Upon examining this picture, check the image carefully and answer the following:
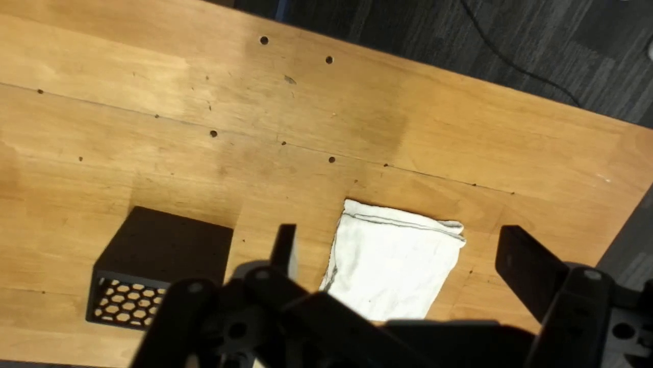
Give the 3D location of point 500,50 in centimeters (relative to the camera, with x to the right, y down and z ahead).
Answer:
(63.0, -49.7, 137.1)

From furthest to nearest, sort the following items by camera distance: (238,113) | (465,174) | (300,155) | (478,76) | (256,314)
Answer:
(478,76) > (465,174) > (300,155) > (238,113) > (256,314)

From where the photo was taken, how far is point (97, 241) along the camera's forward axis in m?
0.525

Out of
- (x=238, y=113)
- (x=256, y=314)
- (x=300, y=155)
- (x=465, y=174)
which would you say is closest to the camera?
(x=256, y=314)

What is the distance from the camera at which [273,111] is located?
47.6cm

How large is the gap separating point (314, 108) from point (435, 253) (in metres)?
0.304

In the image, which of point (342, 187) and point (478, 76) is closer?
point (342, 187)

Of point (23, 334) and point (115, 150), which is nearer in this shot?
point (115, 150)

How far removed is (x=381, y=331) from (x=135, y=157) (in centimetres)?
47.8

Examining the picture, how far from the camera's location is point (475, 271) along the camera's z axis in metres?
0.641

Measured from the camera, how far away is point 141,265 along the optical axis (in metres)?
0.412

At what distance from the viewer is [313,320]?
0.286 feet

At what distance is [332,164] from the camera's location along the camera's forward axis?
51.9cm

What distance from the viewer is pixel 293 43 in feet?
1.453

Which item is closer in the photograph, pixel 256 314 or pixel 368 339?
pixel 368 339

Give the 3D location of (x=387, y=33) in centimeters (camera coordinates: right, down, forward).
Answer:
(20.5, -52.7, 129.7)

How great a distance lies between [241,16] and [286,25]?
0.168 feet

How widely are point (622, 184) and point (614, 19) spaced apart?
3.770 feet

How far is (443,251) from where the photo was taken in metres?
0.596

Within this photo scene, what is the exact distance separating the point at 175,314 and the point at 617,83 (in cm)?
188.9

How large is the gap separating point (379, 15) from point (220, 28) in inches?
38.48

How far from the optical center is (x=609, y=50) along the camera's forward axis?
142.8 centimetres

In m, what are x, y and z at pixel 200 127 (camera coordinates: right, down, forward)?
(-0.161, -0.075, 0.473)
